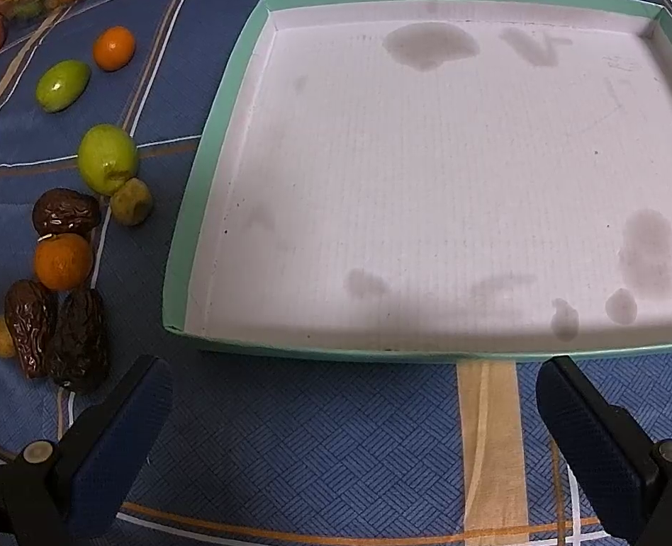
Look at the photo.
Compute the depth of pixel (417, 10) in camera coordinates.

Around 9.8 inches

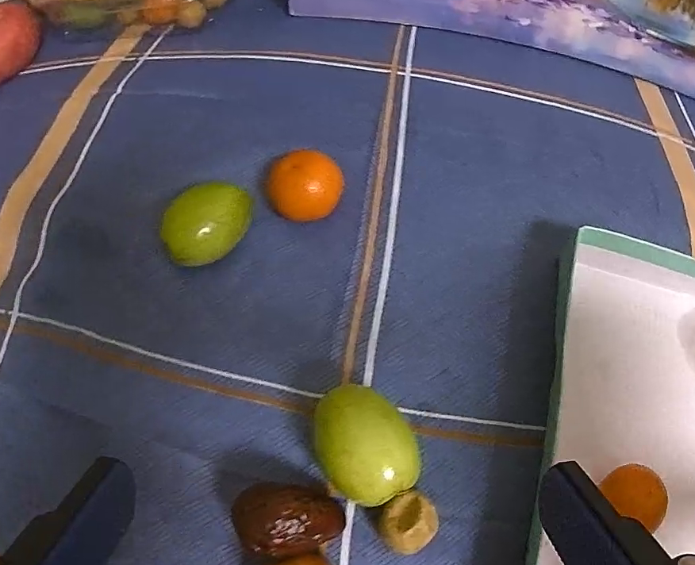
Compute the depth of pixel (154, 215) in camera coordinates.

Around 10.1 inches

